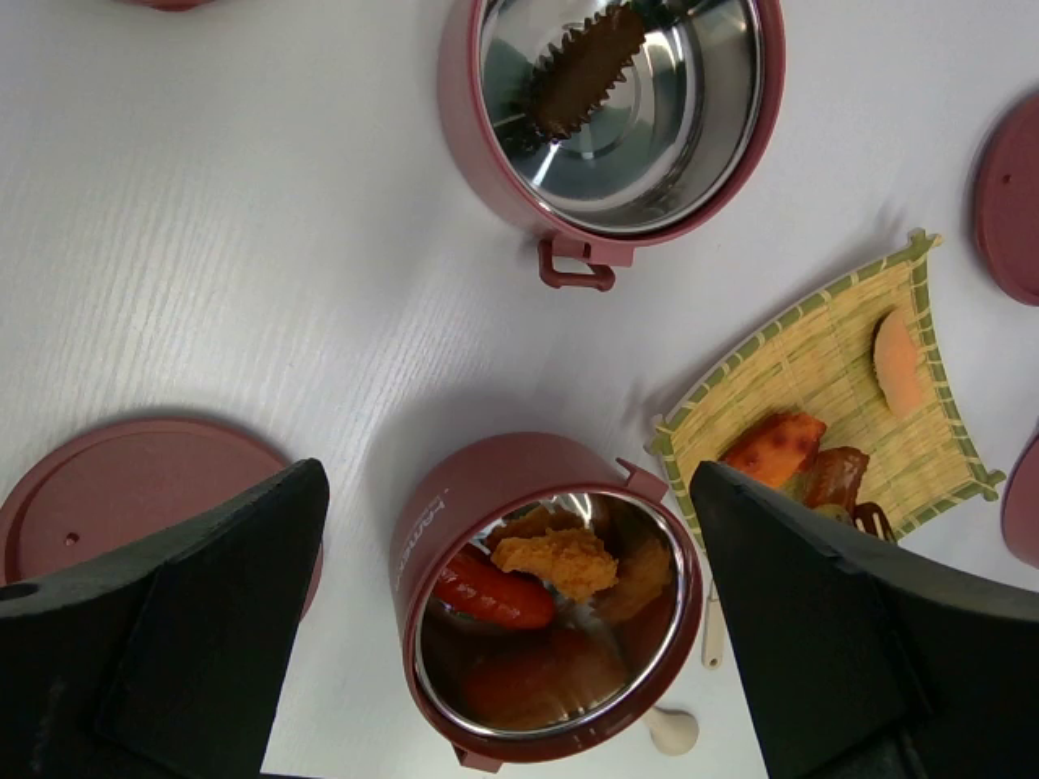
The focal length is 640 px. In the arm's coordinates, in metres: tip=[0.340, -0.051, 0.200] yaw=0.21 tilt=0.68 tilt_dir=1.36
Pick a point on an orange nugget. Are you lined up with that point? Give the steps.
Orange nugget: pixel (560, 560)
Where the gripper would land if it went straight down: (400, 343)
Gap right in the image ≈ 0.079 m
Gap up in the image ≈ -0.120 m
Image right, in the arm's axes = (cos(yaw), sin(yaw)) = (cos(0.21), sin(0.21)) = (0.978, 0.208)
Image up, in the arm's axes = (-sin(yaw), cos(yaw)) = (-0.208, 0.978)
Move = gap right * image right + gap up * image up = 0.079 * (0.978, 0.208) + (-0.120) * (-0.208, 0.978) = (0.102, -0.101) m
Goal = tip + move = (0.340, -0.051) + (0.102, -0.101) = (0.442, -0.152) m
Distance to move = sqrt(0.102^2 + (-0.101)^2) = 0.144 m
Lined up (within 0.02 m)? 0.144 >= 0.02, so no
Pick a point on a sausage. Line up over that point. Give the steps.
Sausage: pixel (487, 593)
Where the gripper would land if it went straight down: (400, 343)
Gap right in the image ≈ 0.038 m
Gap up in the image ≈ -0.135 m
Image right, in the arm's axes = (cos(yaw), sin(yaw)) = (cos(0.21), sin(0.21)) = (0.978, 0.208)
Image up, in the arm's axes = (-sin(yaw), cos(yaw)) = (-0.208, 0.978)
Move = gap right * image right + gap up * image up = 0.038 * (0.978, 0.208) + (-0.135) * (-0.208, 0.978) = (0.065, -0.124) m
Goal = tip + move = (0.340, -0.051) + (0.065, -0.124) = (0.405, -0.175) m
Distance to move = sqrt(0.065^2 + (-0.124)^2) = 0.140 m
Lined up before moving (within 0.02 m)? 0.140 >= 0.02, so no
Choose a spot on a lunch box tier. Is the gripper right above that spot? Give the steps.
Lunch box tier: pixel (431, 537)
Where the gripper would land if it went straight down: (400, 343)
Gap right in the image ≈ 0.000 m
Gap up in the image ≈ -0.075 m
Image right, in the arm's axes = (cos(yaw), sin(yaw)) = (cos(0.21), sin(0.21)) = (0.978, 0.208)
Image up, in the arm's axes = (-sin(yaw), cos(yaw)) = (-0.208, 0.978)
Move = gap right * image right + gap up * image up = 0.000 * (0.978, 0.208) + (-0.075) * (-0.208, 0.978) = (0.016, -0.073) m
Goal = tip + move = (0.340, -0.051) + (0.016, -0.073) = (0.356, -0.124) m
Distance to move = sqrt(0.016^2 + (-0.073)^2) = 0.075 m
Lined up (within 0.02 m)? 0.075 >= 0.02, so no
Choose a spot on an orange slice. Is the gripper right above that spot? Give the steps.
Orange slice: pixel (896, 361)
Where the gripper would land if it went straight down: (400, 343)
Gap right in the image ≈ 0.318 m
Gap up in the image ≈ -0.023 m
Image right, in the arm's axes = (cos(yaw), sin(yaw)) = (cos(0.21), sin(0.21)) = (0.978, 0.208)
Image up, in the arm's axes = (-sin(yaw), cos(yaw)) = (-0.208, 0.978)
Move = gap right * image right + gap up * image up = 0.318 * (0.978, 0.208) + (-0.023) * (-0.208, 0.978) = (0.316, 0.044) m
Goal = tip + move = (0.340, -0.051) + (0.316, 0.044) = (0.656, -0.007) m
Distance to move = sqrt(0.316^2 + 0.044^2) = 0.319 m
Lined up (within 0.02 m)? 0.319 >= 0.02, so no
